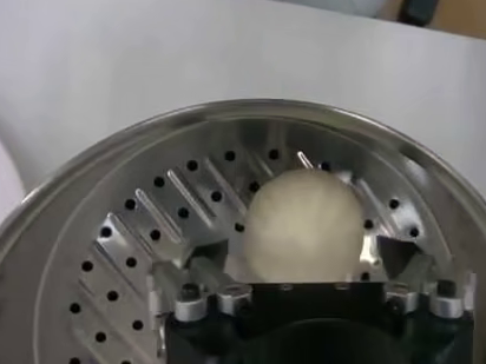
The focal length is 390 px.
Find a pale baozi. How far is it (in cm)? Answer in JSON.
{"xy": [302, 225], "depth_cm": 20.9}
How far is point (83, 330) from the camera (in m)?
0.246
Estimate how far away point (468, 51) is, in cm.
42.2
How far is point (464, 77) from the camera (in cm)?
42.3
